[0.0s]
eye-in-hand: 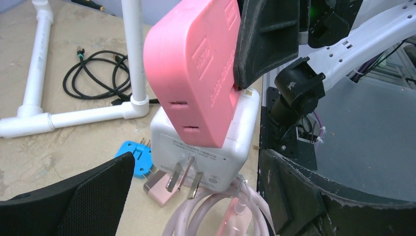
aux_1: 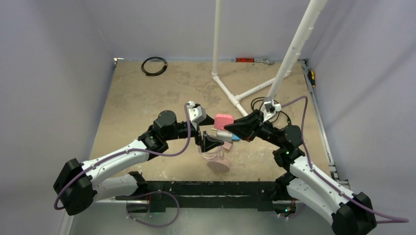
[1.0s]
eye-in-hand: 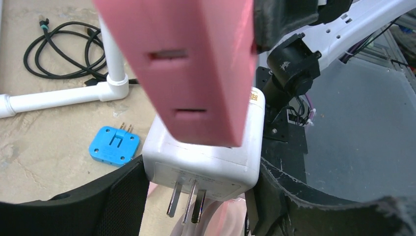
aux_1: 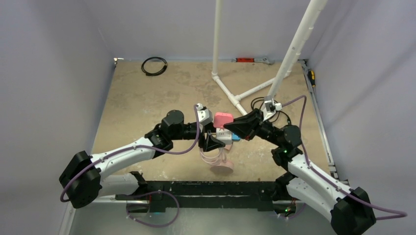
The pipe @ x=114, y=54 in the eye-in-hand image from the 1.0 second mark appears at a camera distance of thirty centimetres.
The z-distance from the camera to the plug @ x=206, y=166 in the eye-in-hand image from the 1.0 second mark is nine centimetres.
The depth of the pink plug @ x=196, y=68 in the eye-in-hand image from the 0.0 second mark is seven centimetres.
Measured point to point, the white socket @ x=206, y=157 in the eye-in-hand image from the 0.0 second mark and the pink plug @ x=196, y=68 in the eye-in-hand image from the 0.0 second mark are six centimetres apart.
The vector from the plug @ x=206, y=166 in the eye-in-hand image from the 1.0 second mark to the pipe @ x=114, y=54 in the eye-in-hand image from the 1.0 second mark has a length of twenty-seven centimetres.
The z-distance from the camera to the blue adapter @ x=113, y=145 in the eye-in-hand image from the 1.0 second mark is thirty-two centimetres.
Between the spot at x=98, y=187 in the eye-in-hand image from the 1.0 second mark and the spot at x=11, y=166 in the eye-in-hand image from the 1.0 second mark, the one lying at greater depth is the spot at x=11, y=166 in the eye-in-hand image from the 1.0 second mark.
